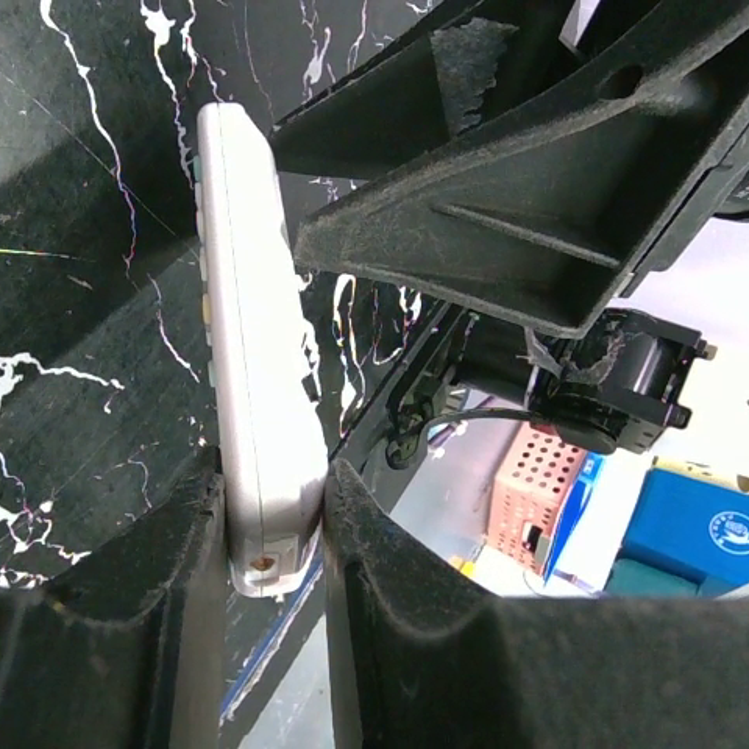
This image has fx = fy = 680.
Could you estimate how far the white remote control at [272, 443] is from the camera?
12.3 cm
Give your best guess for how wide the white remote control at [272, 443] is.
1.7 cm
